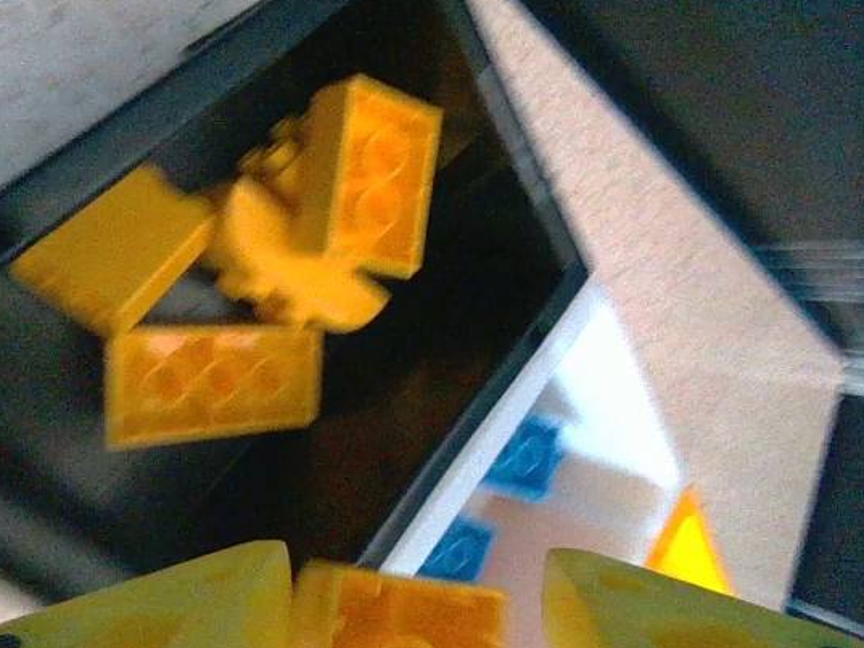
**Robot self-check: advance 200 mm in gripper direction; still short of the black bin orange-yellow legos at pixel (214, 383)?**
no

**Does the black bin orange-yellow legos at pixel (214, 383) appear on the right-hand side relative to the gripper?**
no

